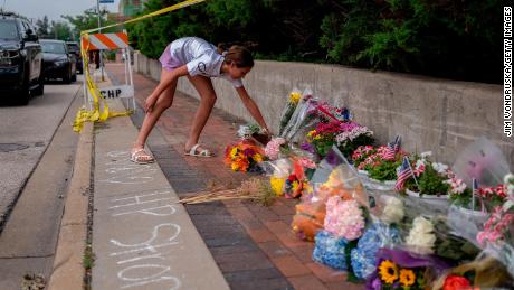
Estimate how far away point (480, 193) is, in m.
3.346
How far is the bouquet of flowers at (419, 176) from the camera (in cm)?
391.8
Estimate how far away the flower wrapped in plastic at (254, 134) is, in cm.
626.6
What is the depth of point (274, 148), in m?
5.727
